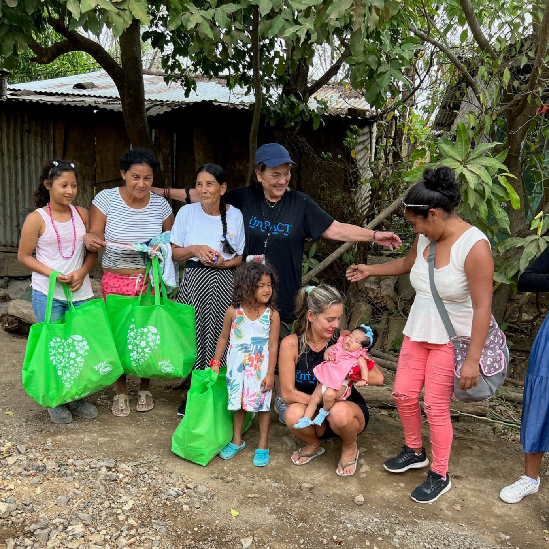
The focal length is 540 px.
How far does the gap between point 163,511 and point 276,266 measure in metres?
1.56

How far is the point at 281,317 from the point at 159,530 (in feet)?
4.81

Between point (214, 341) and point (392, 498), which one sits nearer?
point (392, 498)

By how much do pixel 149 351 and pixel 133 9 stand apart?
201 cm

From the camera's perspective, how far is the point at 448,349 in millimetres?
2875

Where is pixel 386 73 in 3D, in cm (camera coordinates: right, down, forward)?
(73, -132, 357)

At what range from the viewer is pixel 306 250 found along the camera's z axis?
253 inches

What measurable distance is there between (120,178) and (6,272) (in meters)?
2.18

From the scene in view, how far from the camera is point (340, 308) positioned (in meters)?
3.14

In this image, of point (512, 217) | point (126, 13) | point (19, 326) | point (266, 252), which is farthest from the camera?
point (19, 326)

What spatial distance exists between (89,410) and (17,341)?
2222 mm

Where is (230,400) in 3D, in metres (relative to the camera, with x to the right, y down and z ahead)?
(-0.27, 0.75, 3.26)

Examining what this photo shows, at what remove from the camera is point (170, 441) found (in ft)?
11.4

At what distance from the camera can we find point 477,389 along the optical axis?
2797 mm

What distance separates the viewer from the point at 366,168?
20.9 feet

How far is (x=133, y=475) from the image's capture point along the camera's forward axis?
3.06m

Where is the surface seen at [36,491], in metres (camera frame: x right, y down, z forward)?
(-1.27, 1.16, 2.90)

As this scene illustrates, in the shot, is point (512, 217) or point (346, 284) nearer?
point (512, 217)

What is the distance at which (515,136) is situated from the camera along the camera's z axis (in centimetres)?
407

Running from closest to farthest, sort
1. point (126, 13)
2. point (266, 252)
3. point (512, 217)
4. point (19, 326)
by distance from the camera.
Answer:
point (126, 13) < point (266, 252) < point (512, 217) < point (19, 326)

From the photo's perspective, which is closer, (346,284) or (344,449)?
(344,449)

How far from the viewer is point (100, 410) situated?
12.7 ft

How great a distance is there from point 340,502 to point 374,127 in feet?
17.6
